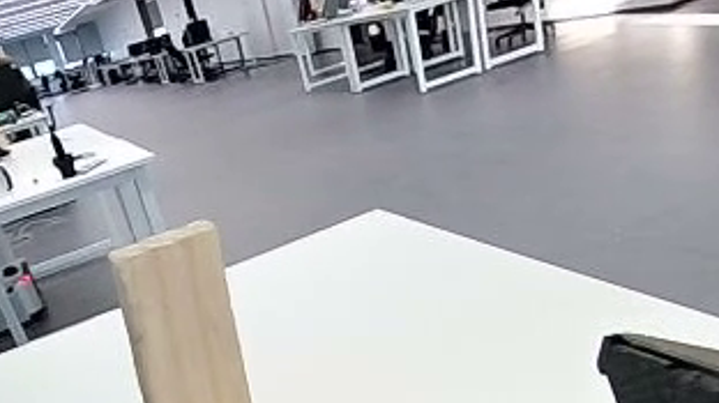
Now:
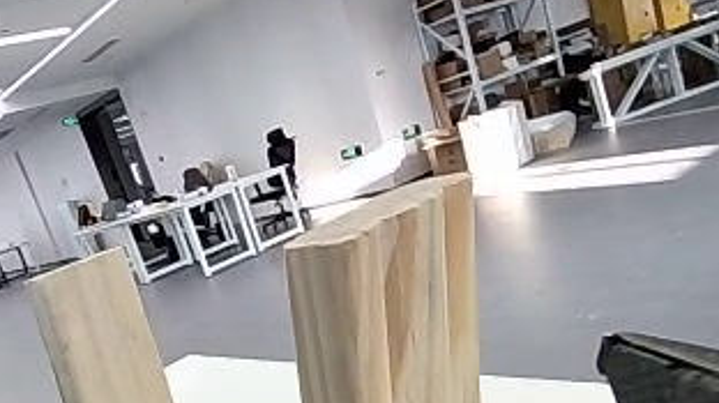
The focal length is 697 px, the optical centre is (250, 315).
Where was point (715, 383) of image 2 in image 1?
on the gripper
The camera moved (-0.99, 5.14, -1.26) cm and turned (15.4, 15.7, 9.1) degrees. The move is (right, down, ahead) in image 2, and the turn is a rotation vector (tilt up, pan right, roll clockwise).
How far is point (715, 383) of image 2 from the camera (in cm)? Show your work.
Same point in image 1: it moves with the camera, so can't triangulate
Depth by eye ≈ 7.4 cm
